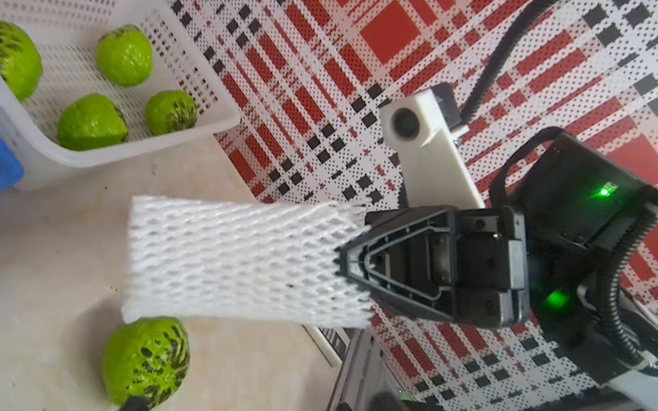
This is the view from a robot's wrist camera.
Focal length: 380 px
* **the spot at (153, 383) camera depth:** 28.8 centimeters
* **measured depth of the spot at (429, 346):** 76.2 centimeters
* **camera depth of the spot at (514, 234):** 24.9 centimeters
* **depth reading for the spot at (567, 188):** 29.4 centimeters
